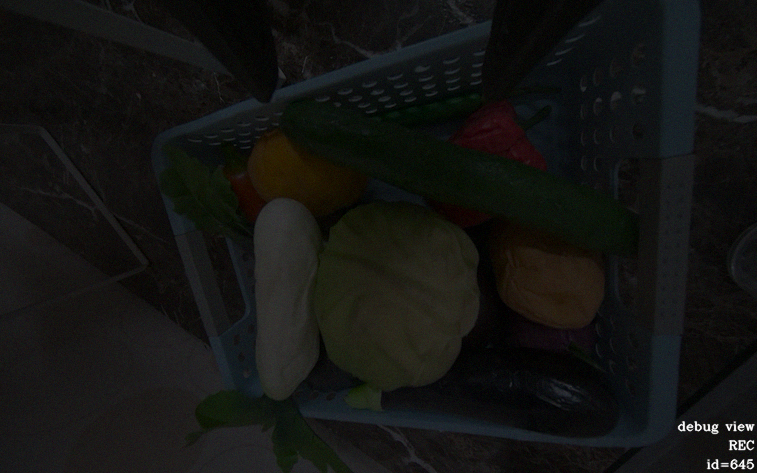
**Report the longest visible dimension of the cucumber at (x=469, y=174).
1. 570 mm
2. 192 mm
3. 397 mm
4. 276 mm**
2

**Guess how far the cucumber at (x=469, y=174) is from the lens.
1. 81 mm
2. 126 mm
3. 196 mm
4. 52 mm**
2

